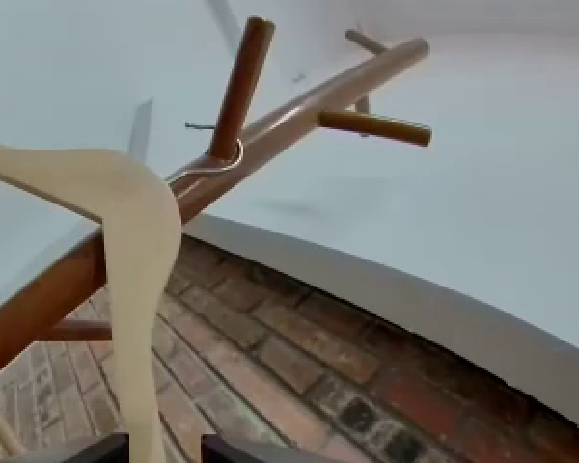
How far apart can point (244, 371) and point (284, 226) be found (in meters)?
0.219

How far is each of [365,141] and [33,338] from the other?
1.930 feet

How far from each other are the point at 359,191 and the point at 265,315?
24.2cm

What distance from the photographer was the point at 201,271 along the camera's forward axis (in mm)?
631

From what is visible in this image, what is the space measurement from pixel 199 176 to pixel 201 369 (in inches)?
13.67

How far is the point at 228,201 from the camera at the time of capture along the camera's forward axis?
0.548 metres

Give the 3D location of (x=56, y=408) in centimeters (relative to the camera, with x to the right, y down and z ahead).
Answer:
(-42.0, 33.4, 36.2)

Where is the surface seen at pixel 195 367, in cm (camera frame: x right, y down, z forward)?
(-13.9, 21.7, 41.6)

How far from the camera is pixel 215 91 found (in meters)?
1.010

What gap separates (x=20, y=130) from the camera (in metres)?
0.568

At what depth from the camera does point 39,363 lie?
1.540 ft

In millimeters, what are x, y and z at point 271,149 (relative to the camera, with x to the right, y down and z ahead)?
(-11, -59, 216)

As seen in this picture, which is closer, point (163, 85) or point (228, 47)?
point (163, 85)

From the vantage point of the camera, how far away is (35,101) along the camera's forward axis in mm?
595

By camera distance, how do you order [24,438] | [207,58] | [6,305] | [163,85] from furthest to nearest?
[207,58]
[163,85]
[24,438]
[6,305]

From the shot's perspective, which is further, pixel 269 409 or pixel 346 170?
pixel 346 170

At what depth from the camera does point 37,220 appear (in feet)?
1.915

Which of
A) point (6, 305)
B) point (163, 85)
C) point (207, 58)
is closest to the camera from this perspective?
point (6, 305)

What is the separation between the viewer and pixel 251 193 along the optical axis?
1.775ft

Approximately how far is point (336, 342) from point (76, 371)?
1.677ft

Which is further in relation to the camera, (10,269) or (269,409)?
(10,269)

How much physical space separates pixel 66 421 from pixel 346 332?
0.507 m

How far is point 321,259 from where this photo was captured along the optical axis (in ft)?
1.279
